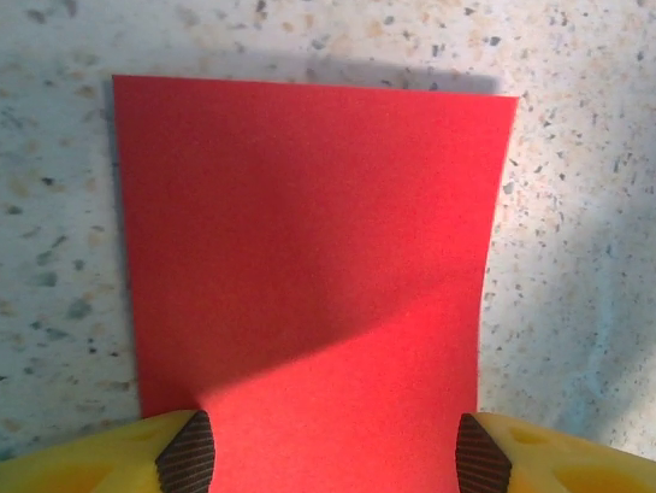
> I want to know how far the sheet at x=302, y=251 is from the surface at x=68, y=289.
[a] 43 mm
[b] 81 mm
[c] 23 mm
[a]
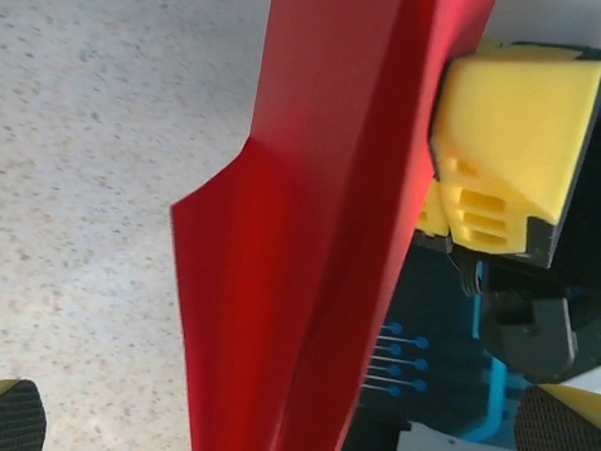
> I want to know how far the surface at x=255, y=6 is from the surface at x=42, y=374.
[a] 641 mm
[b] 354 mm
[b]
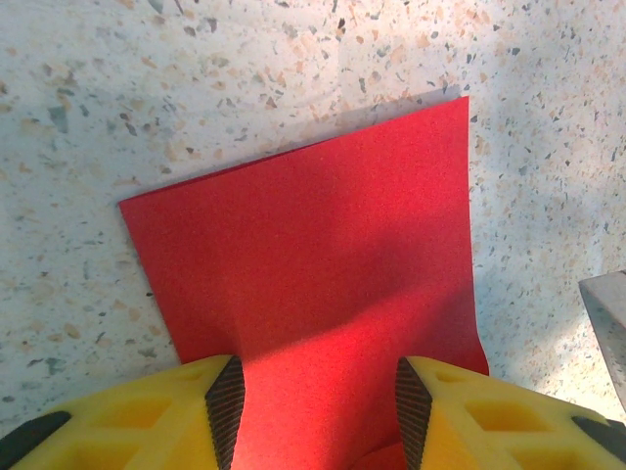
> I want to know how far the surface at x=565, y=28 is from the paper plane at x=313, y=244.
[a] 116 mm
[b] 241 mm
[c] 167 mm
[a]
